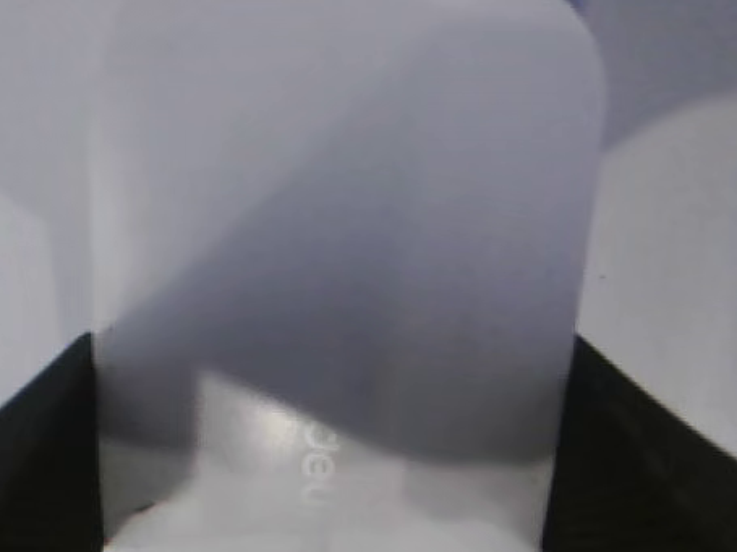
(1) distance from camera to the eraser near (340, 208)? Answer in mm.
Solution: 97
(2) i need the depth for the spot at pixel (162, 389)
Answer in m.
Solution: 0.104
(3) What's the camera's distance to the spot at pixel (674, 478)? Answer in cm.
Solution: 8.3
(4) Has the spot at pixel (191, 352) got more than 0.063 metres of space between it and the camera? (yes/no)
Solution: Yes
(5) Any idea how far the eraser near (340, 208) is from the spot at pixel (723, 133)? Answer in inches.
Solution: 3.9
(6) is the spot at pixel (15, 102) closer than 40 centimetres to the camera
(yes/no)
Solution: Yes
